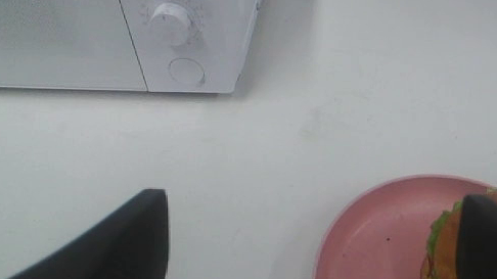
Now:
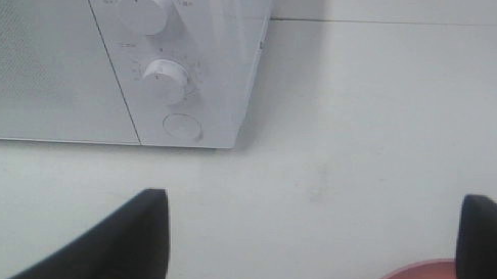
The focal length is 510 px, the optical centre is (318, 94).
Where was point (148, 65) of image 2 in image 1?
[156, 9]
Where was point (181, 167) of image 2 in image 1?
[185, 110]
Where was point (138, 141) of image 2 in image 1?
[145, 87]
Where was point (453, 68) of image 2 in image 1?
[436, 26]
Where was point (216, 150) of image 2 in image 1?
[217, 97]
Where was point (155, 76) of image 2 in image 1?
[162, 16]
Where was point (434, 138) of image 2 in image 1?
[418, 84]
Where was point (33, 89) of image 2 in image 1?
[49, 35]
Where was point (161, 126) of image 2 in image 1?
[166, 70]
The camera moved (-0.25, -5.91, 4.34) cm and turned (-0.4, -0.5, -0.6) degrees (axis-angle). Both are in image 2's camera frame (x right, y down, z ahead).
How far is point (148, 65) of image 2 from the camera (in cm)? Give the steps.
Same point in image 1: (156, 9)
Lens distortion: small
With the camera's turn undone = (156, 9) rotated by (0.4, 0.5, 0.6) degrees = (162, 4)
Shift in y = 4 - 65 = -61 px
Pixels from centre = 4 - 94 = -90 px
Depth = (focal length * move down - pixels from centre * move ahead) / shift = (510 * (-5.91) - (-90) * 4.34) / (-61) = (-3014.1 - (-390.6)) / (-61) = -2623.5 / (-61) = 43.0 cm
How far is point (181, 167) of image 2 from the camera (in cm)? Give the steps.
Same point in image 1: (185, 110)
Lens distortion: small
With the camera's turn undone = (185, 110) rotated by (0.4, 0.5, 0.6) degrees = (190, 105)
Shift in y = 105 - 167 = -62 px
Pixels from centre = 105 - 94 = 11 px
Depth = (focal length * move down - pixels from centre * move ahead) / shift = (510 * (-5.91) - 11 * 4.34) / (-62) = (-3014.1 - 47.74) / (-62) = -3061.84 / (-62) = 49.4 cm
